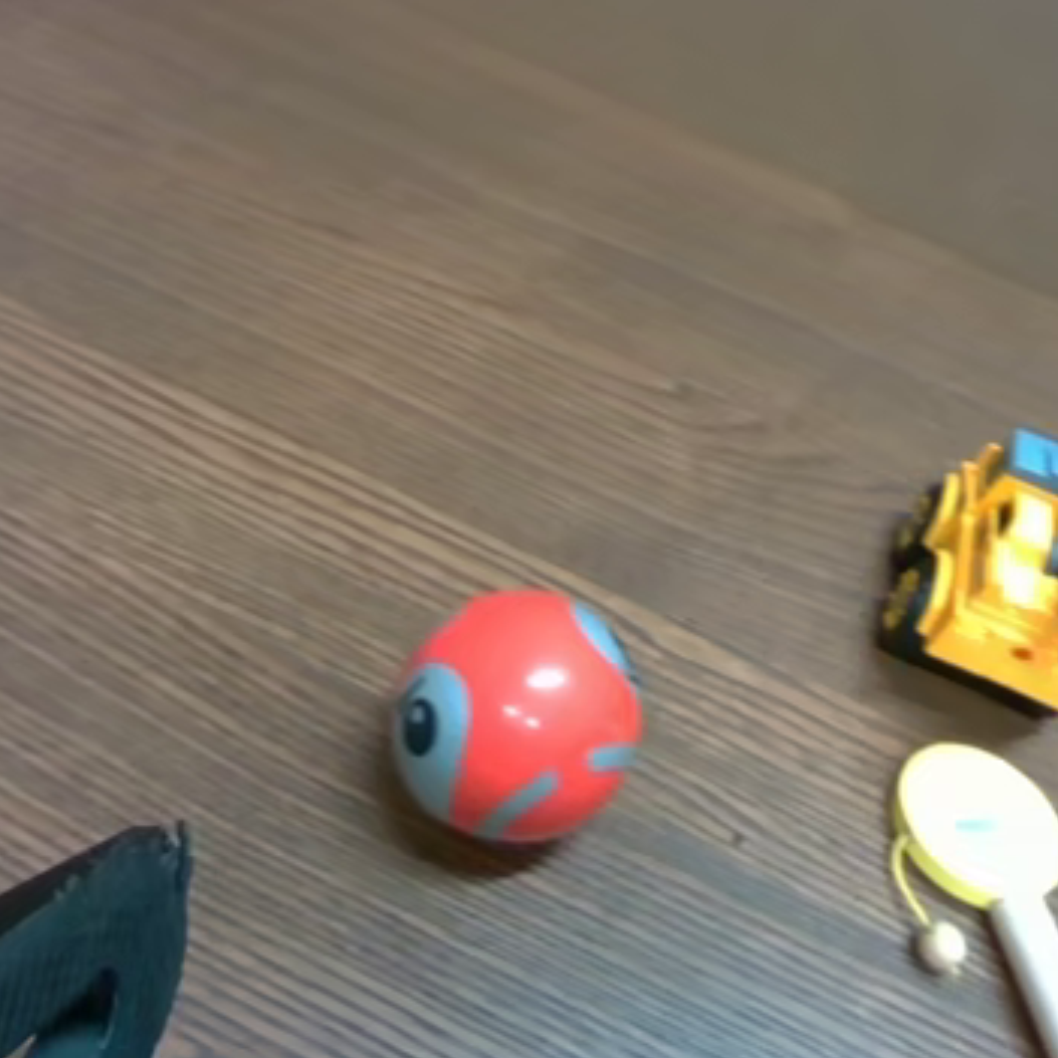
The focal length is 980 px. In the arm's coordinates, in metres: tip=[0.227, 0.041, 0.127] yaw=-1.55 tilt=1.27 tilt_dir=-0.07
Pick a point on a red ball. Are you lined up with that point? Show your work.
Red ball: pixel (516, 730)
Spot straight below the gripper: below the picture
Gap right in the picture ≈ -0.005 m
Gap up in the picture ≈ 0.075 m
Picture right, in the arm's axes = (cos(yaw), sin(yaw)) = (cos(-1.55), sin(-1.55)) = (0.021, -1.000)
Picture up, in the arm's axes = (-sin(yaw), cos(yaw)) = (1.000, 0.021)
Move = gap right · picture right + gap up · picture up = -0.005 · (0.021, -1.000) + 0.075 · (1.000, 0.021) = (0.075, 0.007) m
New position = tip + move = (0.227, 0.041) + (0.075, 0.007) = (0.302, 0.048) m
Length of the move = √(0.075² + 0.007²) = 0.075 m
Lined up (within 0.02 m)? 0.075 ≥ 0.02, so no
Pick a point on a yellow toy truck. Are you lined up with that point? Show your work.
Yellow toy truck: pixel (1038, 571)
Spot straight below the gripper: below the picture
Gap right in the picture ≈ 0.140 m
Gap up in the picture ≈ 0.157 m
Picture right, in the arm's axes = (cos(yaw), sin(yaw)) = (cos(-1.55), sin(-1.55)) = (0.021, -1.000)
Picture up, in the arm's axes = (-sin(yaw), cos(yaw)) = (1.000, 0.021)
Move = gap right · picture right + gap up · picture up = 0.140 · (0.021, -1.000) + 0.157 · (1.000, 0.021) = (0.160, -0.137) m
New position = tip + move = (0.227, 0.041) + (0.160, -0.137) = (0.387, -0.096) m
Length of the move = √(0.160² + (-0.137)²) = 0.211 m
Lined up (within 0.02 m)? 0.211 ≥ 0.02, so no
